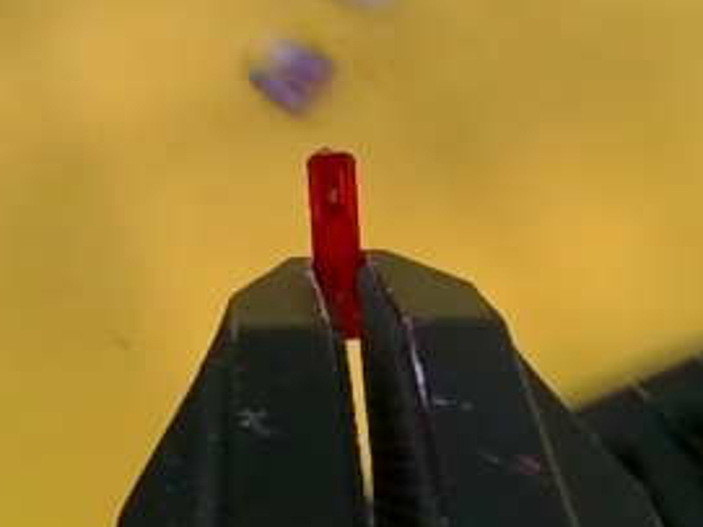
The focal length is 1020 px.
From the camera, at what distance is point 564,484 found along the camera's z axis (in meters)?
0.068

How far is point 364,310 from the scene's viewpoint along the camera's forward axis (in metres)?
0.089

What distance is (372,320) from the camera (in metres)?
0.085

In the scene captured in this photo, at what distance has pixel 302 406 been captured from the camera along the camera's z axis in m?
0.070

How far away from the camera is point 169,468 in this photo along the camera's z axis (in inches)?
2.69

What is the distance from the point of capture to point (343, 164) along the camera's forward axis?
0.097m

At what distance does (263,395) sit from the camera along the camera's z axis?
0.071 metres

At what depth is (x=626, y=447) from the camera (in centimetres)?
19.5

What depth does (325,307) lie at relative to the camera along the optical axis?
0.084 metres

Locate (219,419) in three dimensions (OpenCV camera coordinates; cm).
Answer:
(-0.9, 1.1, 7.0)

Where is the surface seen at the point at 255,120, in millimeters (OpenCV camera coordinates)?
(-25, -37, 262)

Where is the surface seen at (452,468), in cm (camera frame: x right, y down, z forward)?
(0.6, 1.3, 6.7)
